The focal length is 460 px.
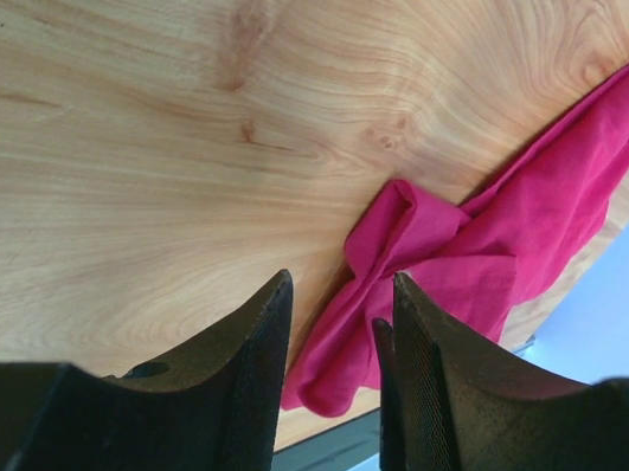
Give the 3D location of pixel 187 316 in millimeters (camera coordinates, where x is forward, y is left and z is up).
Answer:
(202, 54, -35)

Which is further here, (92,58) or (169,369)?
(92,58)

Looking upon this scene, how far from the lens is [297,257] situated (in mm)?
222

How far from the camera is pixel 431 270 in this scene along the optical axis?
0.895 ft

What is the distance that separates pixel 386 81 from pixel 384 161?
43 millimetres

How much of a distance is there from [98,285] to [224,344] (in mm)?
93

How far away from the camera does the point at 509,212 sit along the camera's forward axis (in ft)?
0.930

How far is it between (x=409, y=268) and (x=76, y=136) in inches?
7.32

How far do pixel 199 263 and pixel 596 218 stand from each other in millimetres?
397

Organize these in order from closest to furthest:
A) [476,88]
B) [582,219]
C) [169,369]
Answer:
[169,369] < [476,88] < [582,219]

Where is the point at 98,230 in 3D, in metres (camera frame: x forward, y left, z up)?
(0.149, 0.068, 0.002)

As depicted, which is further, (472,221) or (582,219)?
(582,219)

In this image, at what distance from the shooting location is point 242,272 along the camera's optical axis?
0.205 m

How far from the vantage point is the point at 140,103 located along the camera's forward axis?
0.427ft

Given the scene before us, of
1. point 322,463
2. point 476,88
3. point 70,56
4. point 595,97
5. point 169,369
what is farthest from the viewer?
point 322,463

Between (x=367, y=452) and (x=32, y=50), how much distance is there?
1.837ft

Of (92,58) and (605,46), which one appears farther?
(605,46)

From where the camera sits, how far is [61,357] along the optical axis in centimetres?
17.5

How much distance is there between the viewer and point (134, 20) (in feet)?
0.379

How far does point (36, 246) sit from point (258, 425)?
0.301 ft

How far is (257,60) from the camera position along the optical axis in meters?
0.142

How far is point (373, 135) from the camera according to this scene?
0.646 feet

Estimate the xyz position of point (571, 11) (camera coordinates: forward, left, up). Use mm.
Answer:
(226, -133, 117)
